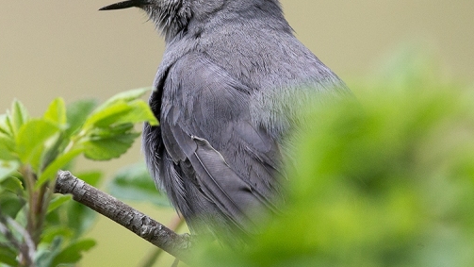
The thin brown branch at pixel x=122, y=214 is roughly 0.6 centimeters across.
